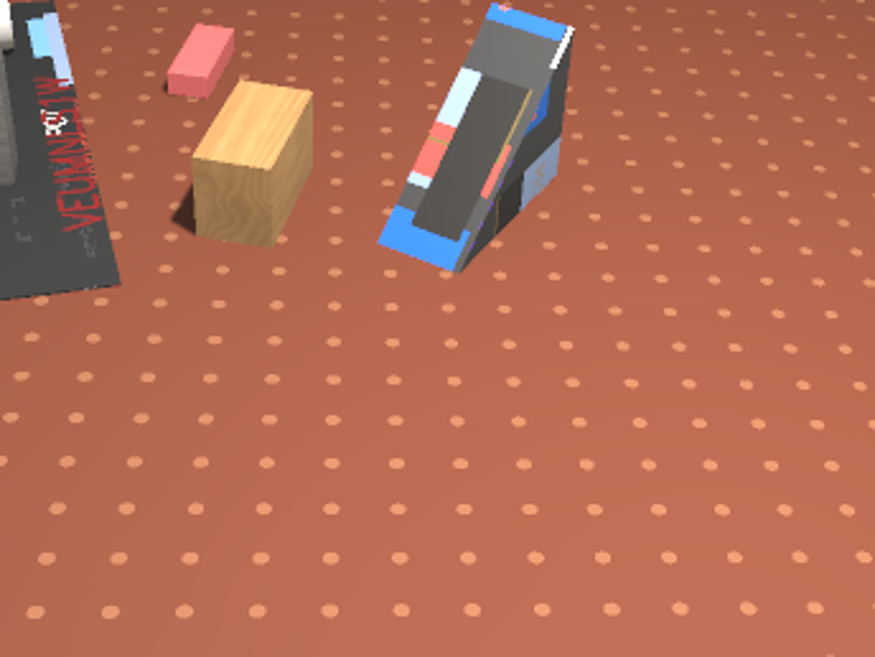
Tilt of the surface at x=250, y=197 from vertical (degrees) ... 0
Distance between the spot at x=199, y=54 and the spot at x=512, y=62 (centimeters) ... 20.0
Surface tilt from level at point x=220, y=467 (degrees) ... 0
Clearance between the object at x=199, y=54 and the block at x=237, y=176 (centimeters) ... 6.2
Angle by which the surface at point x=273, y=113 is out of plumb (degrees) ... 90
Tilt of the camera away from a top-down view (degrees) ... 52
